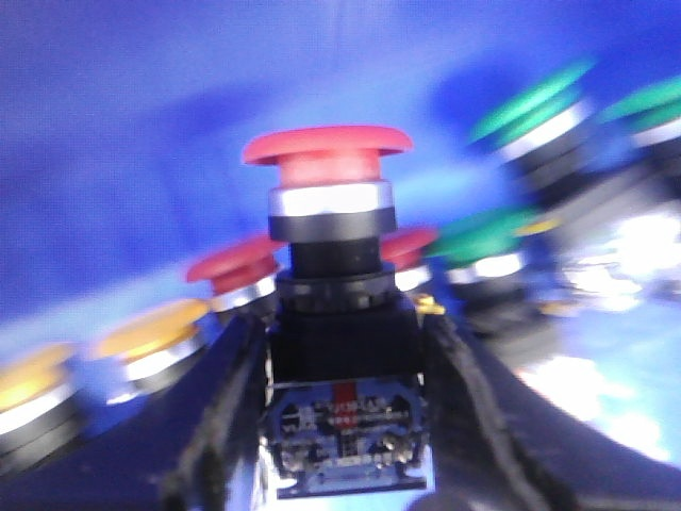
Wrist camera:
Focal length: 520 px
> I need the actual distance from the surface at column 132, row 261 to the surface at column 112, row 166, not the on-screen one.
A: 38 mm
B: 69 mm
A
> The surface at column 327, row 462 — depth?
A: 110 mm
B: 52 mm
A
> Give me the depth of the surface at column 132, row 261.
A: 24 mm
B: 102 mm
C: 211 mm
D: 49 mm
C
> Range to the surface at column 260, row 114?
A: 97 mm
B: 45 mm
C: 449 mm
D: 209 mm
D
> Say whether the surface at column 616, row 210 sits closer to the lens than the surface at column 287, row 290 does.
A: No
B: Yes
A
